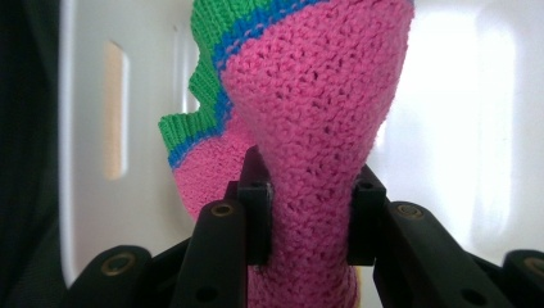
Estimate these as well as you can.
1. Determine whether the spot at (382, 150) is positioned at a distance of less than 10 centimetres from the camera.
No
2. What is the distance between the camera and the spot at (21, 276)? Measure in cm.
21.4 centimetres
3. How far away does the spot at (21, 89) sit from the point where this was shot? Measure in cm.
20.7 centimetres
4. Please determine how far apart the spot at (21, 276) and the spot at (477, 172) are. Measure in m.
0.358 metres
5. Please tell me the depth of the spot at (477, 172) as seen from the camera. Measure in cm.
21.0 centimetres
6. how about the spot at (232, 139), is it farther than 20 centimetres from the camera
No
